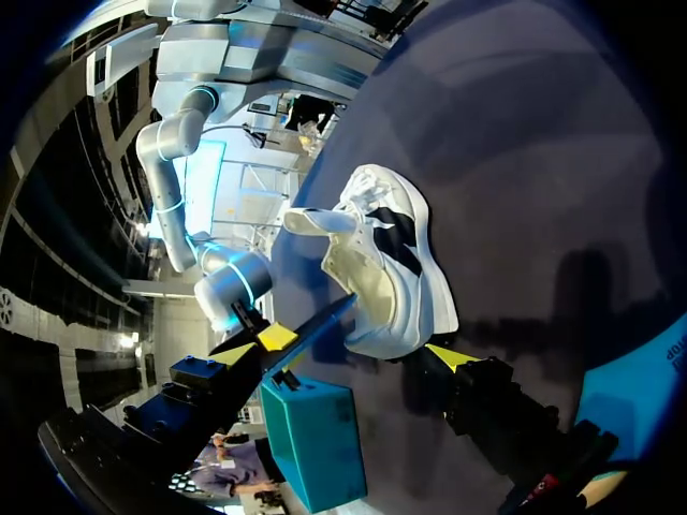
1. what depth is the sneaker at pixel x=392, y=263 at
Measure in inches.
9 inches.
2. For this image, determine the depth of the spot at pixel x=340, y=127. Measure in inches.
21 inches.
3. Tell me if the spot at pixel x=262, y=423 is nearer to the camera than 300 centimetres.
No.
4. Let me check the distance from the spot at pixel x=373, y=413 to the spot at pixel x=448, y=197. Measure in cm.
37 centimetres.
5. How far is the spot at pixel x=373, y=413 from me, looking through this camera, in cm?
34 centimetres.
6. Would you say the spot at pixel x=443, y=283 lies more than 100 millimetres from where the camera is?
Yes.
